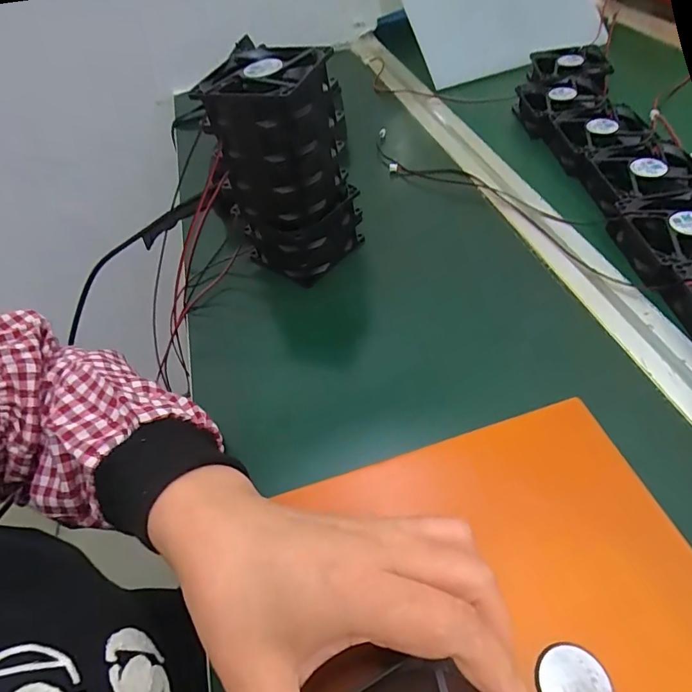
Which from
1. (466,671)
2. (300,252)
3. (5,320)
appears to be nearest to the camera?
(466,671)

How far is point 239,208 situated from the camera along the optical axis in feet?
1.243

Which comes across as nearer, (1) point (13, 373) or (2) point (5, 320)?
(1) point (13, 373)

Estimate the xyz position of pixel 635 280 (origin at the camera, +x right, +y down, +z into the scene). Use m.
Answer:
(0.217, -0.049, 0.338)

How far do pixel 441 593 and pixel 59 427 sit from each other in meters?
0.209

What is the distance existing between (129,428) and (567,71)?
606 millimetres

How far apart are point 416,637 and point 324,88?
1.115ft

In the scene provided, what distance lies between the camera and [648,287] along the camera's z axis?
1.097 ft

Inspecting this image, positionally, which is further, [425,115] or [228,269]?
[425,115]

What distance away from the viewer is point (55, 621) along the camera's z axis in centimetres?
17.1

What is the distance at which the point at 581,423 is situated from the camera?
0.843ft

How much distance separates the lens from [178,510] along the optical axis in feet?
0.658

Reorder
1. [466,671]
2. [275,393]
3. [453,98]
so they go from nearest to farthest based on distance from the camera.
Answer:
[466,671] → [275,393] → [453,98]

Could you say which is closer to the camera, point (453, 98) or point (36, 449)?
point (36, 449)

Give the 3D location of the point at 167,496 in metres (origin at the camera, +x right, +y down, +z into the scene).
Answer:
(-0.082, 0.069, 0.206)

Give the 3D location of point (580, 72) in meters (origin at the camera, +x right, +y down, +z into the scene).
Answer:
(0.272, -0.317, 0.522)

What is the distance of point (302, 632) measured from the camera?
0.163 m

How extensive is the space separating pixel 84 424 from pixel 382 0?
75.6 cm

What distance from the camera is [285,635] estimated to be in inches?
6.47

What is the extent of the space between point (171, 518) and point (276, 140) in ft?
0.799

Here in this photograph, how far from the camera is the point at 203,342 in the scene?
0.428 metres

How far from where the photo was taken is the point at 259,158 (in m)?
0.323

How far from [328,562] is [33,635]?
10.8 centimetres
